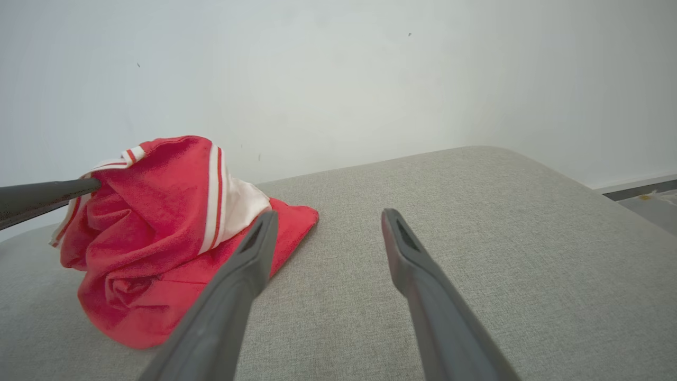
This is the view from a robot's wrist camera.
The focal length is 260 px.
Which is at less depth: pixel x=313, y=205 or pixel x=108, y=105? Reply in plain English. It looks like pixel x=313, y=205 is nearer.
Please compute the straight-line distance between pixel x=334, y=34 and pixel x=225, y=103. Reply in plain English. Close to 28.1 centimeters.
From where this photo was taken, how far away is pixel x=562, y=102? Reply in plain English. I'd say 62.6 centimeters.
